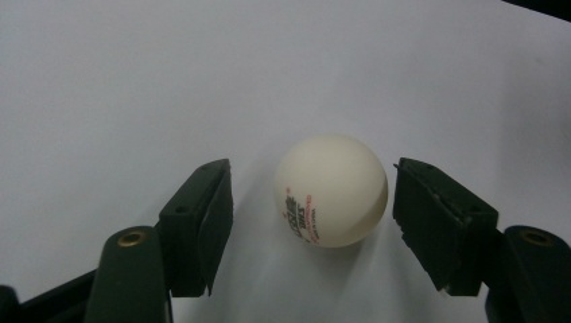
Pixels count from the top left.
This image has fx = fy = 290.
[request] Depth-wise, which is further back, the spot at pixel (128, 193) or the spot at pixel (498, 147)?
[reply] The spot at pixel (498, 147), by depth.
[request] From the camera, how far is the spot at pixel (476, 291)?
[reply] 2.7 inches from the camera.
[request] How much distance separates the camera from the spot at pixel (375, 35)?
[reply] About 8.3 inches from the camera.
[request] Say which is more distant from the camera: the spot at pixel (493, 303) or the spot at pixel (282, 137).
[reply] The spot at pixel (282, 137) is further away.
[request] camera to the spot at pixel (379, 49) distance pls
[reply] The camera is 7.9 inches from the spot at pixel (379, 49).
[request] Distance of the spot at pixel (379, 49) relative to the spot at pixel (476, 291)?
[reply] Around 6.8 inches, point to point.
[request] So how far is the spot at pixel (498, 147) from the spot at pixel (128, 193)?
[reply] That's roughly 7.3 inches.
